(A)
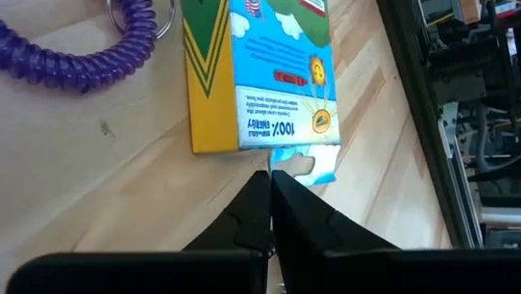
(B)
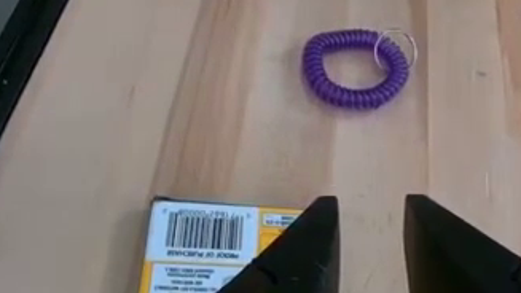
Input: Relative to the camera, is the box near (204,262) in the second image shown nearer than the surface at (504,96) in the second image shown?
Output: yes
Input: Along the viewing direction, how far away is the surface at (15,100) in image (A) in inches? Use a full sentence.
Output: Relative to the camera, the surface at (15,100) in image (A) sits at a depth of 2.4 inches.
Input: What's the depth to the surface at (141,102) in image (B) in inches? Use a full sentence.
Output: The estimated depth of the surface at (141,102) in image (B) from the camera is 9.7 inches.
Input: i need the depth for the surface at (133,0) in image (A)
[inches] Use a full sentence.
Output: The depth at the surface at (133,0) in image (A) is 3.2 inches.
